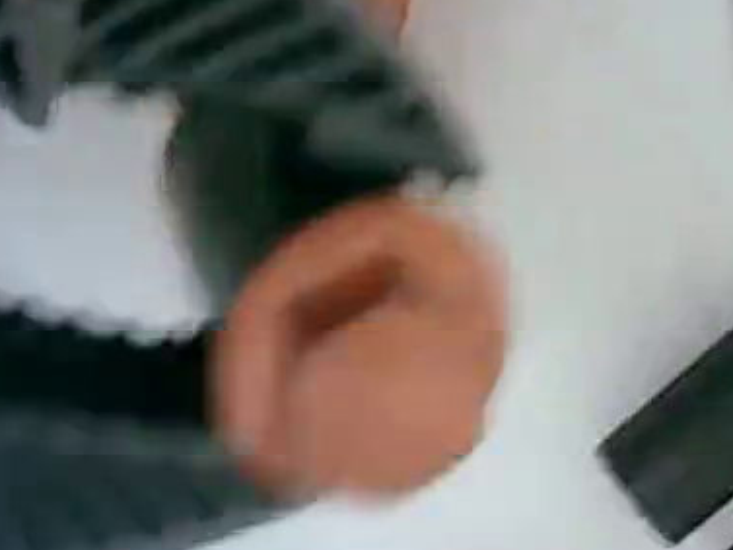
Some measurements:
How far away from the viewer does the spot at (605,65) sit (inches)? 11.1 inches
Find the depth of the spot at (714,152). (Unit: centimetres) 26.5 centimetres
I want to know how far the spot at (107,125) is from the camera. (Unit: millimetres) 315 millimetres
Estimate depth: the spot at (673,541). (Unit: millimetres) 233 millimetres
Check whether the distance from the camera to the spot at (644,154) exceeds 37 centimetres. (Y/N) N
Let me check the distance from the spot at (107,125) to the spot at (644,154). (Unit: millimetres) 183 millimetres
